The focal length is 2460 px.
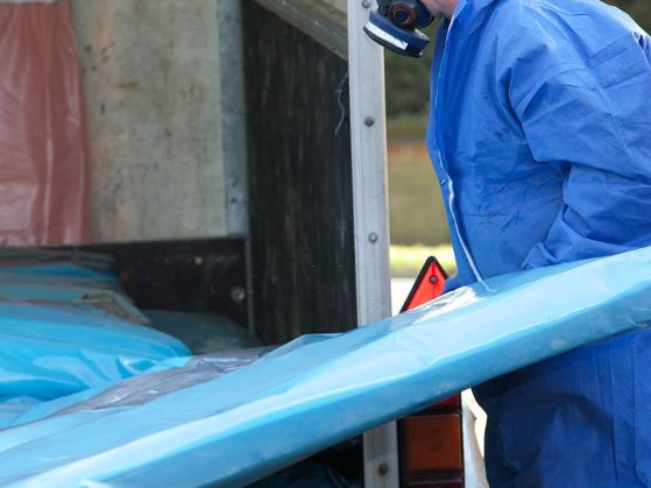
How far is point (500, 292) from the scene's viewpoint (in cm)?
445

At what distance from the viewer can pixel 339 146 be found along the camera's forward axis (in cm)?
639

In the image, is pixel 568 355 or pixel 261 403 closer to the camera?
pixel 261 403

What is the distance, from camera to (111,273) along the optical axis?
9.90 m

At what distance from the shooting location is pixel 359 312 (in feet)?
18.0

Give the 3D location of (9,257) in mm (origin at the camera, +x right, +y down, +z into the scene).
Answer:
(-1230, 54, 9570)

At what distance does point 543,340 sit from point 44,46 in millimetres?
6642

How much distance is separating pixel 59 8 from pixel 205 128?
0.86 m

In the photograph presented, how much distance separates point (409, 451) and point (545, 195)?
2.31ft

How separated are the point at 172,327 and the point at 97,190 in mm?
1702

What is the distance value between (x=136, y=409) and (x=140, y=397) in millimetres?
815

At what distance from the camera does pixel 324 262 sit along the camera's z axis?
22.9ft

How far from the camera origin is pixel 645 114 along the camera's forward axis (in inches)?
200

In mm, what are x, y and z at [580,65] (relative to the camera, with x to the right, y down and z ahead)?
(525, -367, 5066)

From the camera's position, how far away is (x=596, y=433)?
516 cm

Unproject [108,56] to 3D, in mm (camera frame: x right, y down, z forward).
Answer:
(-913, -790, 10353)

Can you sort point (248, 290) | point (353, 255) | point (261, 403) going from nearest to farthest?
1. point (261, 403)
2. point (353, 255)
3. point (248, 290)

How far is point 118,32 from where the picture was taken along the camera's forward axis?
1024 centimetres

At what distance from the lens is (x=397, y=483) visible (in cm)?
560

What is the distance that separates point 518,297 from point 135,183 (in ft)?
20.6

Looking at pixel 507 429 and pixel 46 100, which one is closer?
pixel 507 429

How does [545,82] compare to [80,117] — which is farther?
[80,117]

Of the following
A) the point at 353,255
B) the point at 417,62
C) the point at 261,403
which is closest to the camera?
the point at 261,403
